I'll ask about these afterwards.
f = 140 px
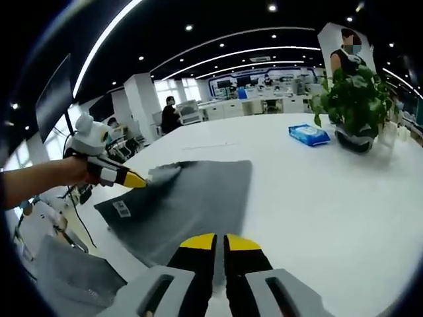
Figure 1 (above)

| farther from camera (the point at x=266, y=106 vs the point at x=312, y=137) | The point at x=266, y=106 |
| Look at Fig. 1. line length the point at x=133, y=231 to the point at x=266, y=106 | 555.7 cm |
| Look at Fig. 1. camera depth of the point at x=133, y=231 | 24.2 cm |
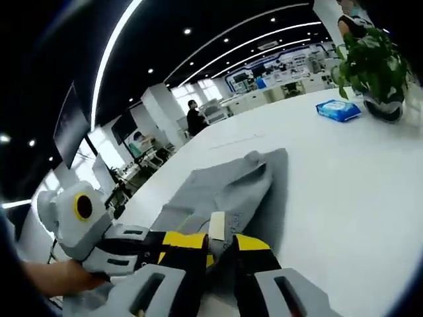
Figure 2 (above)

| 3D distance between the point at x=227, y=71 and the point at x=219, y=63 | 80.3 cm |
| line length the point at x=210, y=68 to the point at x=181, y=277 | 662.5 cm |
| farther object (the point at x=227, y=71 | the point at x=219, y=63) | The point at x=227, y=71 |
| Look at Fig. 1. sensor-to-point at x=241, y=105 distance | 247.5 cm |
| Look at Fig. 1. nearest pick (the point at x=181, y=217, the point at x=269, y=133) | The point at x=181, y=217 |
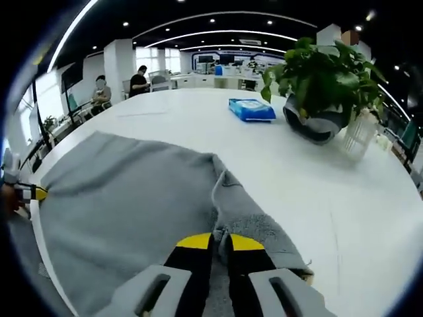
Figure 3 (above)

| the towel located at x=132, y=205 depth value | 15.9 cm |
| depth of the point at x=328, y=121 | 22.7 cm |
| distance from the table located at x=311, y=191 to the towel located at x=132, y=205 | 25.8 cm |
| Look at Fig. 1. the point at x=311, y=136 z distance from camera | 40.9 cm |
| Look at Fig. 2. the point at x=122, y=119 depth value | 154.8 cm |
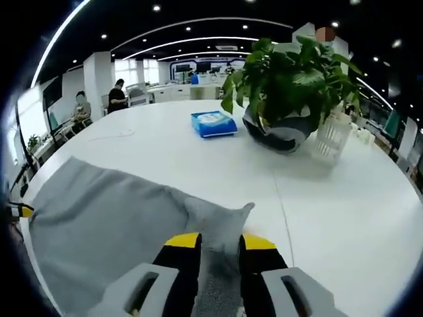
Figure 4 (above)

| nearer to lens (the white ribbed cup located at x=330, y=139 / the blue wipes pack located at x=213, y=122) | The white ribbed cup |
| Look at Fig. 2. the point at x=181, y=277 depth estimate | 5.1 cm |
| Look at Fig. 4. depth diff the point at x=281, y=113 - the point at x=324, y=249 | 12.2 cm |
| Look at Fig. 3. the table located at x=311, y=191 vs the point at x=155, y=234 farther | The table located at x=311, y=191 |
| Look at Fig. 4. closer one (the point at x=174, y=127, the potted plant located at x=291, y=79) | The potted plant located at x=291, y=79 |
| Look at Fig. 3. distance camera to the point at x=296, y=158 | 24.4 cm |
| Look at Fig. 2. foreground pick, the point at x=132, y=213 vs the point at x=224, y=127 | The point at x=132, y=213 |
